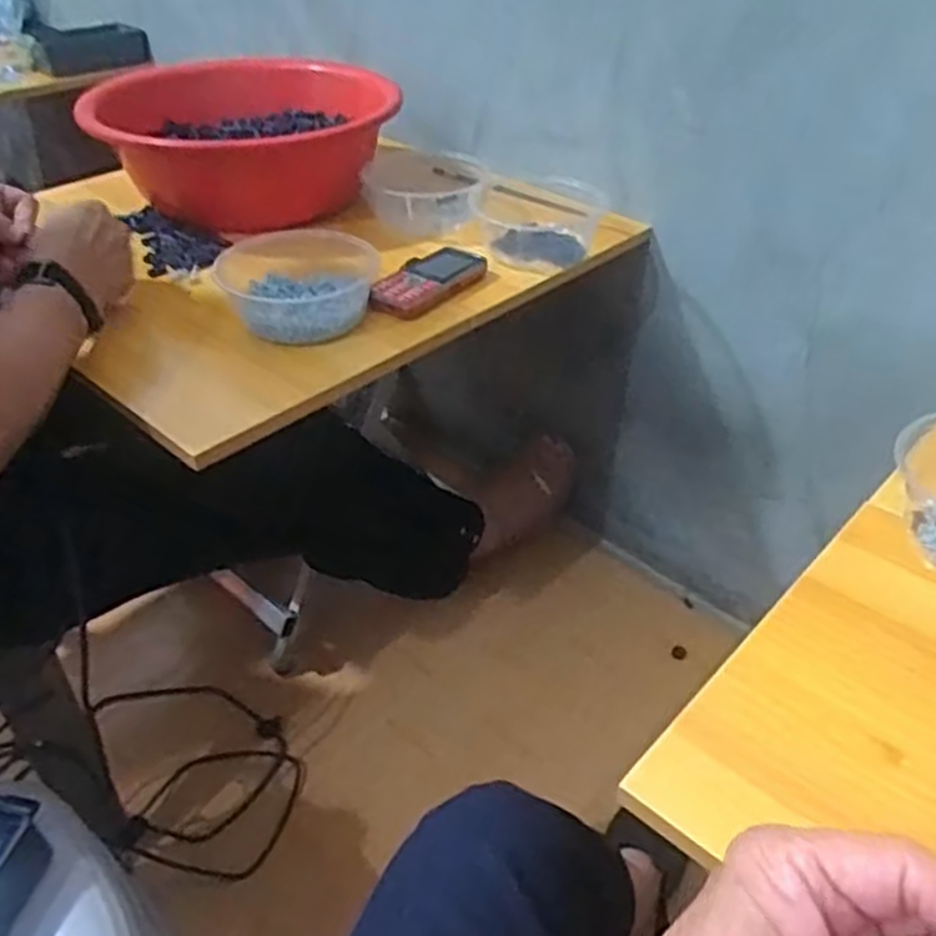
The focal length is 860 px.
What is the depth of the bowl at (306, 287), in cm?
81.3
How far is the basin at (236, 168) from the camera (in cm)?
105.0
